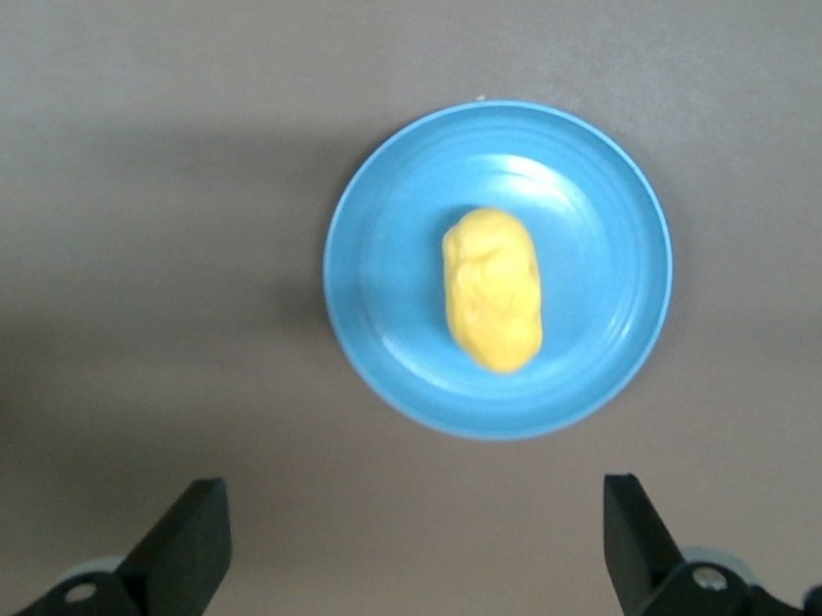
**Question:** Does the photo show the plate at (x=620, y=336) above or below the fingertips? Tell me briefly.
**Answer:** The plate at (x=620, y=336) appears above the fingertips in the photo.

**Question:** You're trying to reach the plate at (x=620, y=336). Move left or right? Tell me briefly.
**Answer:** Right, no doubt.

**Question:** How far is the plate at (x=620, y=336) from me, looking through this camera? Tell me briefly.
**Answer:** Approximately 37 cm.

